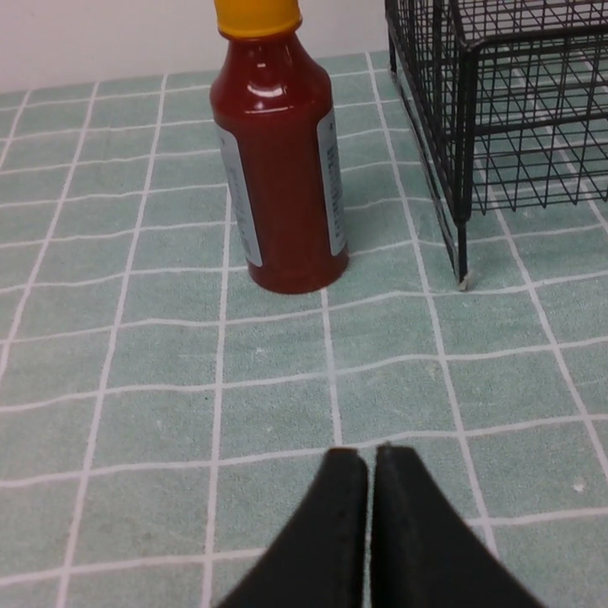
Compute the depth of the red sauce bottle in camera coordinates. about 302 millimeters
